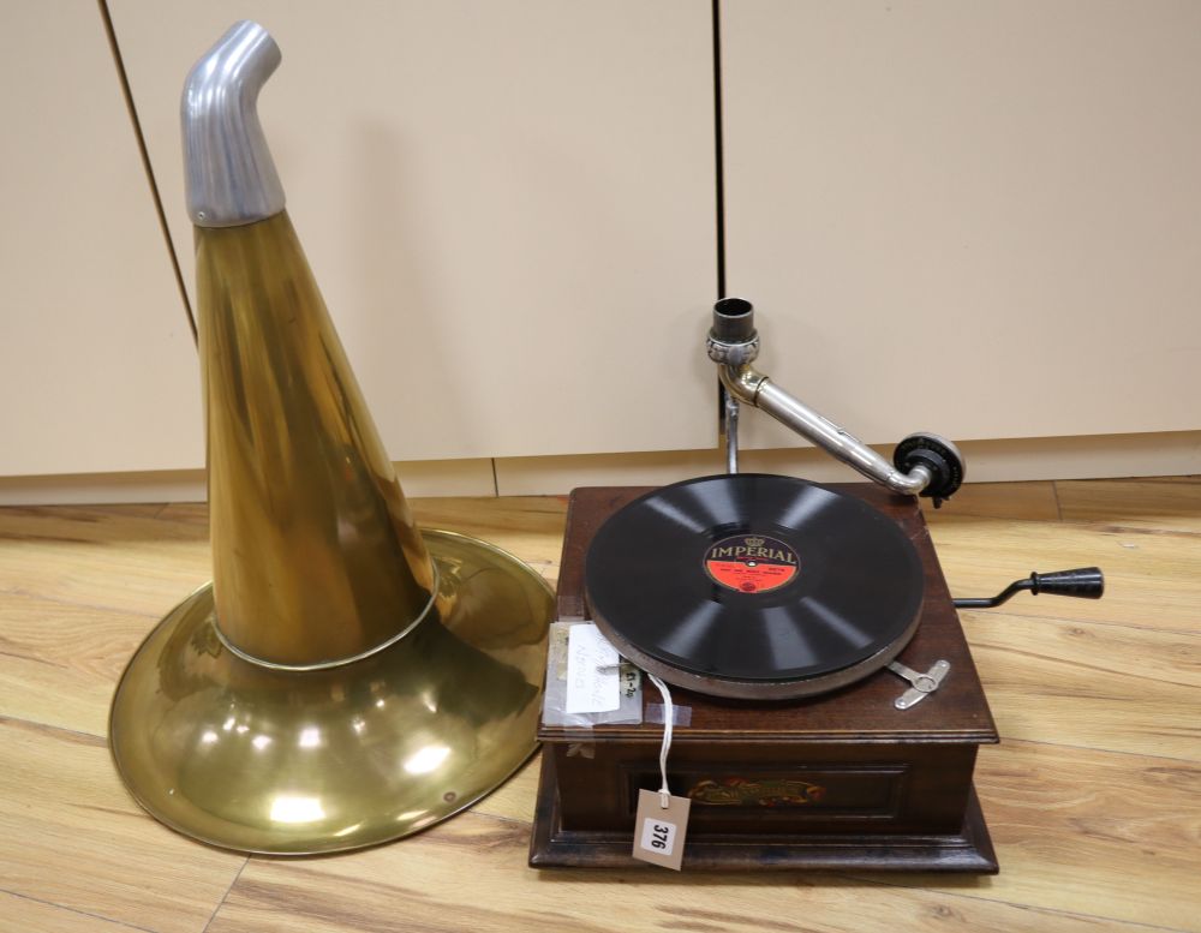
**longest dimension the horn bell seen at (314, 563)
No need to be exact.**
I'd guess 0.62 metres.

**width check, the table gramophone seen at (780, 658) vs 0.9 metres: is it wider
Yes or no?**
No.

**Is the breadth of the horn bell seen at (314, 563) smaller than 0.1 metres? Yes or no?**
No.

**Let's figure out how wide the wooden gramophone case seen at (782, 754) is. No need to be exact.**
Around 0.32 metres, I'd say.

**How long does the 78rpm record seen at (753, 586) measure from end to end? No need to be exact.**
It measures roughly 0.24 metres.

